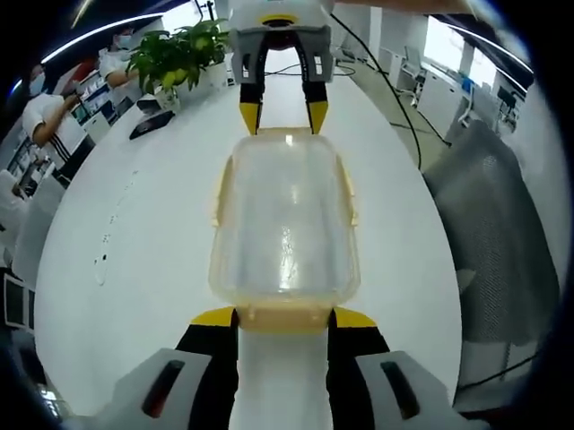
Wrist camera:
farther from camera: pixel [281, 356] than pixel [337, 325]?

yes

As seen in the photo, which lies farther from the camera: pixel [261, 86] or pixel [343, 138]?

Pixel [343, 138], I'd say.

Say the depth of pixel [167, 115].

The depth is 17.5 in.

Depth reading at pixel [267, 76]?

Somewhere near 22.1 in.

What is the depth value of pixel [366, 262]?

I'd estimate 8.4 in.

How much distance lies between pixel [366, 262] and pixel [261, 86], point to point?

That's roughly 9.1 in.

What's the 3D distance pixel [281, 356] to pixel [343, 138]?

Roughly 14.5 in in a straight line.

